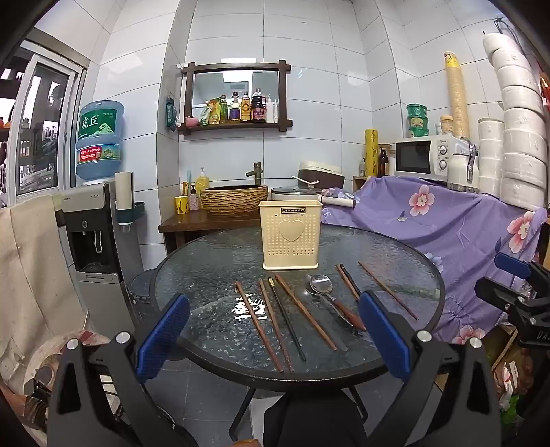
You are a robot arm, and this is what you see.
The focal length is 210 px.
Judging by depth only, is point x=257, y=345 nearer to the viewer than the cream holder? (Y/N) Y.
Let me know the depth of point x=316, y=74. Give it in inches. 50.1 inches.
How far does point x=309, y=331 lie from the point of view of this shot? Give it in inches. 11.5 inches.
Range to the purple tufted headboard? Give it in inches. Not in this picture.
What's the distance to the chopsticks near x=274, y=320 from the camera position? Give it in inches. 12.6 inches.
